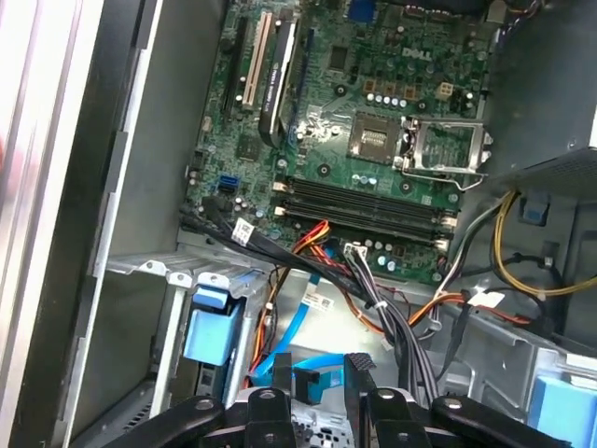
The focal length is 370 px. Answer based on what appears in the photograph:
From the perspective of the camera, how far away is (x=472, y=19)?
32.7cm

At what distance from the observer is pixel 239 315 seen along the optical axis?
211 millimetres

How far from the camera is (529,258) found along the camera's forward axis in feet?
1.087

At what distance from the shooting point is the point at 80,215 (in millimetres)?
184

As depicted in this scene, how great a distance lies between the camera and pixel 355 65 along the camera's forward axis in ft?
1.095

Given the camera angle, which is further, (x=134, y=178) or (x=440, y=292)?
(x=440, y=292)

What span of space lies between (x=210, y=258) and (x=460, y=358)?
0.745ft

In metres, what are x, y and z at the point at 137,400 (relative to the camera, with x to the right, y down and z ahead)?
(-0.126, 0.137, 0.292)

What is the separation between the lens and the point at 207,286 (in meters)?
0.199

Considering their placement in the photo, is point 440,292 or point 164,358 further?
point 440,292

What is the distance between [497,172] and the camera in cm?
28.5

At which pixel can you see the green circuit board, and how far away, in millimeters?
[373,120], 334 millimeters

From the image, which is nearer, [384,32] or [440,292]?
[440,292]

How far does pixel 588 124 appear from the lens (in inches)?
7.63

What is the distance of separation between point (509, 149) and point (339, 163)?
0.135m

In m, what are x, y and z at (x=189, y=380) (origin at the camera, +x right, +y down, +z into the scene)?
(-0.058, 0.083, 0.202)

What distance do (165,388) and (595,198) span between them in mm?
331

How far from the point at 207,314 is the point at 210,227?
99 mm
